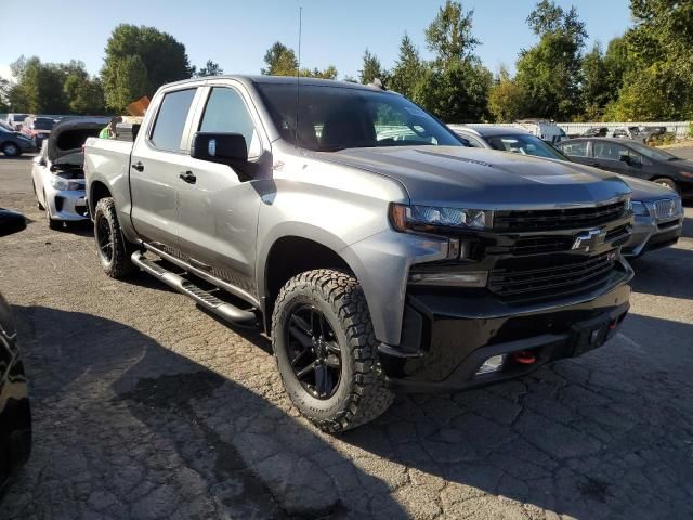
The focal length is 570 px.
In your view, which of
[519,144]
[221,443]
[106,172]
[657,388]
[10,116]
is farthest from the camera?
[10,116]

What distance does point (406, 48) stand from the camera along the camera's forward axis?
57625 mm

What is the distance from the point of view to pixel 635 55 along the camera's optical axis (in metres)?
34.9

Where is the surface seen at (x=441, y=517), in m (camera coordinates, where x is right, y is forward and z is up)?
(0.40, 2.42, -1.10)

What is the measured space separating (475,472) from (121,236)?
160 inches

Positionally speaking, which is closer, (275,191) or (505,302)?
(505,302)

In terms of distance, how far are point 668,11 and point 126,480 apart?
3746 centimetres

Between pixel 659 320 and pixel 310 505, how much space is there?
3.92 m

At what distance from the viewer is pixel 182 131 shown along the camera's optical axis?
14.0 ft

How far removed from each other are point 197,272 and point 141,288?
1.73 meters

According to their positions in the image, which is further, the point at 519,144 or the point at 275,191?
the point at 519,144

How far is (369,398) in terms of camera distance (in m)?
2.72

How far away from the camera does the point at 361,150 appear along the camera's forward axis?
10.9 feet

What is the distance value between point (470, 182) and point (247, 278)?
1.55 m

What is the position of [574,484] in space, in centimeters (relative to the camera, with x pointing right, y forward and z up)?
(106, 265, -105)

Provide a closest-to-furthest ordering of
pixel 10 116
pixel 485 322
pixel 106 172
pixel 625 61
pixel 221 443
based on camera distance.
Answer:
pixel 485 322, pixel 221 443, pixel 106 172, pixel 10 116, pixel 625 61

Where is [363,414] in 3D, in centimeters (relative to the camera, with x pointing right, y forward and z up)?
(8, 278, -76)

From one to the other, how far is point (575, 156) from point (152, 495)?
10737mm

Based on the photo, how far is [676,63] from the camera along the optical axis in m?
32.1

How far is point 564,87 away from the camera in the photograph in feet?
191

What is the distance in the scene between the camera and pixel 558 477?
270cm

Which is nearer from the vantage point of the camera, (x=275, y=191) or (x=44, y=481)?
(x=44, y=481)

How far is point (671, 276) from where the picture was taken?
6531 millimetres
